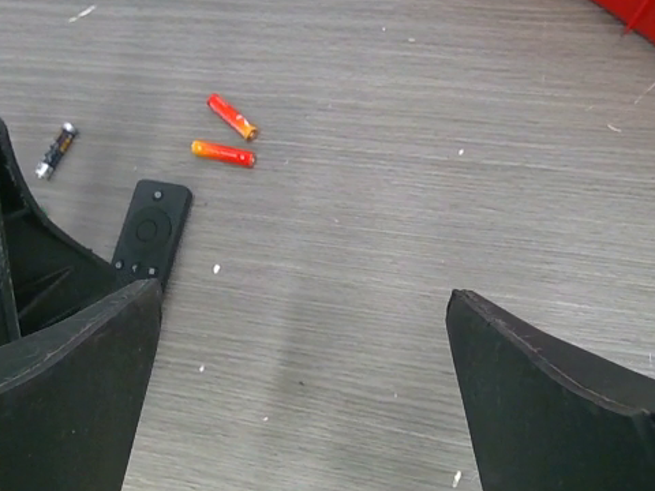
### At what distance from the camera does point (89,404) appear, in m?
0.104 m.

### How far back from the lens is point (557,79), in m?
0.349 m.

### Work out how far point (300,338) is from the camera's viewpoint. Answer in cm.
32.1 cm.

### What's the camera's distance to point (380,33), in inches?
14.7 in.

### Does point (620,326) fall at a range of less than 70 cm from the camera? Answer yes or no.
Yes.

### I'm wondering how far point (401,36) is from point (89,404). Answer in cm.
33.4 cm.

